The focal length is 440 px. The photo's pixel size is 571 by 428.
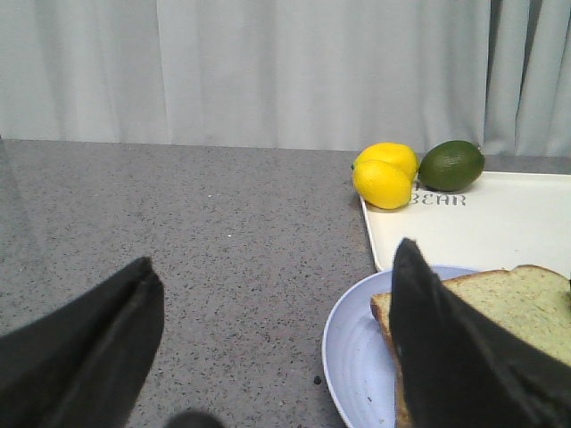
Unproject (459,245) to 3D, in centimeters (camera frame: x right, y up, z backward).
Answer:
(19.2, -5.5, -48.8)

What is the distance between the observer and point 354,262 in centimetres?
45.7

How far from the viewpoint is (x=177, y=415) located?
295mm

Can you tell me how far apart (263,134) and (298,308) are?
0.385 m

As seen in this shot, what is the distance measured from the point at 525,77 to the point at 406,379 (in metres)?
0.703

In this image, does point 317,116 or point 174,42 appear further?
point 317,116

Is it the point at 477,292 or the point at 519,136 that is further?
the point at 519,136

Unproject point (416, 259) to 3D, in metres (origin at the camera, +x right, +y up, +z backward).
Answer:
(0.031, -0.015, -0.103)

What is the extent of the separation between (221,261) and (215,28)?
1.194 ft

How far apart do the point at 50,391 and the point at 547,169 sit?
752 millimetres

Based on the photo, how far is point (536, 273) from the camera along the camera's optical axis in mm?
356

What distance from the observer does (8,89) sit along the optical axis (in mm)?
704

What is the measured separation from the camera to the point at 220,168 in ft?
2.150

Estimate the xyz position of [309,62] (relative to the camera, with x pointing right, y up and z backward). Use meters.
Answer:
(0.035, 0.202, -0.666)

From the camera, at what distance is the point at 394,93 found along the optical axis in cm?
68.3

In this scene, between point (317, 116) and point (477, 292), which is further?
point (317, 116)

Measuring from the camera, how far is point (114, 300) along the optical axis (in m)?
0.084

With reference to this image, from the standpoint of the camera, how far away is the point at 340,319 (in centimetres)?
35.3

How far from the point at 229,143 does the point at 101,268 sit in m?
0.339

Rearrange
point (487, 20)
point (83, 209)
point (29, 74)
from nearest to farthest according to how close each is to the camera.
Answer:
point (83, 209) < point (487, 20) < point (29, 74)

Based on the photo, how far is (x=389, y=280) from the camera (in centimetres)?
39.1

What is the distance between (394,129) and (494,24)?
20.1 centimetres

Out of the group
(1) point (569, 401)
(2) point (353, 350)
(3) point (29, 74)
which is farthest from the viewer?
(3) point (29, 74)
